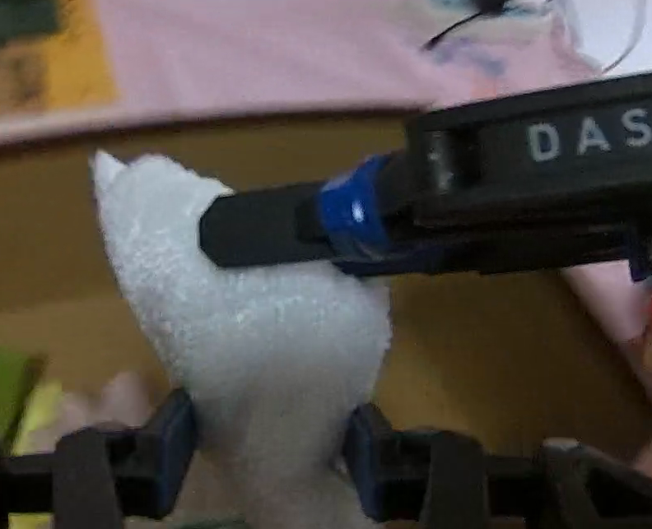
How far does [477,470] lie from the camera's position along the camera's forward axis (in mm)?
87

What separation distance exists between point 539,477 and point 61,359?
0.830ft

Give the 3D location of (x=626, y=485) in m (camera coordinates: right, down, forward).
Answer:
(0.044, 0.032, 0.077)

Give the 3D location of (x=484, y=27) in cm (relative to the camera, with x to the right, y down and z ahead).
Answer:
(18.1, -26.3, 63.6)

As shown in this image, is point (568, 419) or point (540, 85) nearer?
point (568, 419)

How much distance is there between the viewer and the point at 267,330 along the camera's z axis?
0.123 m

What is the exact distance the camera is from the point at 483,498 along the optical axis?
0.079 meters

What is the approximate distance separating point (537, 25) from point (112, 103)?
0.503 meters

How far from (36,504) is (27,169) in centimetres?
18.7

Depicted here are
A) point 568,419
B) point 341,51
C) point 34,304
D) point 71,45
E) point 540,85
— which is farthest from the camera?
point 540,85

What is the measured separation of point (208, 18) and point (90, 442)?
0.536 metres

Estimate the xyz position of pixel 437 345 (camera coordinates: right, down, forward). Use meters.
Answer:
(0.061, 0.044, 0.331)

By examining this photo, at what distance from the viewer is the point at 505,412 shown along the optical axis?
281 mm

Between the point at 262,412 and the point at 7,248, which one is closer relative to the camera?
the point at 262,412

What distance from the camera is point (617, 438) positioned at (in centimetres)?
21.6

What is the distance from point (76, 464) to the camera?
84 mm

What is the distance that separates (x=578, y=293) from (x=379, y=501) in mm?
165

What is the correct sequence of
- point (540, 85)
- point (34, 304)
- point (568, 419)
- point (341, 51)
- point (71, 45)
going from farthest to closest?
point (540, 85) → point (341, 51) → point (71, 45) → point (34, 304) → point (568, 419)

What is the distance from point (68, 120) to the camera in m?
0.397

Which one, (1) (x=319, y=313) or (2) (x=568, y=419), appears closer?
(1) (x=319, y=313)

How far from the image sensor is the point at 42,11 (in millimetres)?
487

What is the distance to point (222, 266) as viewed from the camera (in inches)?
4.90

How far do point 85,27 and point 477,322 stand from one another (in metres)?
0.421
